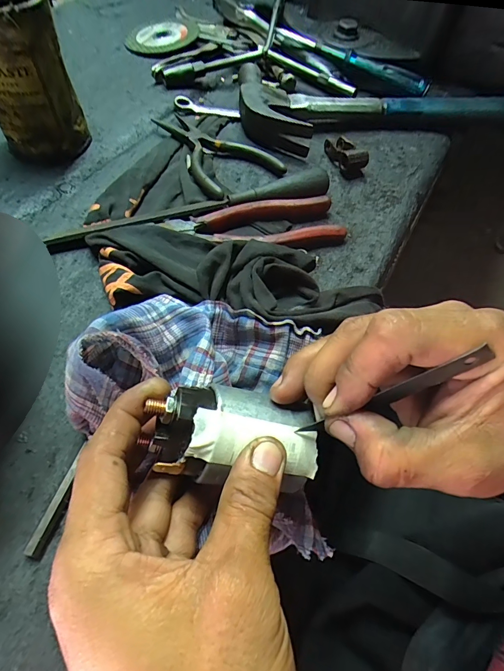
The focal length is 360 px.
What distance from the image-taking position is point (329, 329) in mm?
253

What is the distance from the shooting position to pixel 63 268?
0.938 ft

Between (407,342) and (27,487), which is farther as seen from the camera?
(27,487)

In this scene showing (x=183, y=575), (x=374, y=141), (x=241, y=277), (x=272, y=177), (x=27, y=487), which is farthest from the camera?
(x=374, y=141)

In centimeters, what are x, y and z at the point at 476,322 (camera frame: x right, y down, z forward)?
(9.0, -0.5, 14.4)

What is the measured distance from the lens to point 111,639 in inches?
4.37

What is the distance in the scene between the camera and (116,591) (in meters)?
0.120

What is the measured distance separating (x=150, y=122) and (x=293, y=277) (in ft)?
0.880

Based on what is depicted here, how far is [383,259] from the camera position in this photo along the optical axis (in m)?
0.314

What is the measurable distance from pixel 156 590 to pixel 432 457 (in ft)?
0.373

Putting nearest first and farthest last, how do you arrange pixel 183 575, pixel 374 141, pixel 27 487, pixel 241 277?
pixel 183 575 → pixel 27 487 → pixel 241 277 → pixel 374 141

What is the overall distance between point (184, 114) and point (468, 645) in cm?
58.8

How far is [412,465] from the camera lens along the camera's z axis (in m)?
0.144

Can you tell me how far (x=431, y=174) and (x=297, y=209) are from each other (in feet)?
0.566

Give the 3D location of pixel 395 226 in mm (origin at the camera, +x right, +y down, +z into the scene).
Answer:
(135, -102, 336)

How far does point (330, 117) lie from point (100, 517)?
0.433 metres

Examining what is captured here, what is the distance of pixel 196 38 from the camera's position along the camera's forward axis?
0.487m

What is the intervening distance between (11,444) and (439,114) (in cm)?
51.7

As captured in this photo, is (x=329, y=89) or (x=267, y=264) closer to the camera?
(x=267, y=264)

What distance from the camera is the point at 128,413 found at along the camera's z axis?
0.544 ft

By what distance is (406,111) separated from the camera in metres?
0.404

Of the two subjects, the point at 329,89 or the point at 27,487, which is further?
the point at 329,89

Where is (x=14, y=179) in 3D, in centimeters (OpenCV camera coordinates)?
(-21.9, -14.4, 33.1)
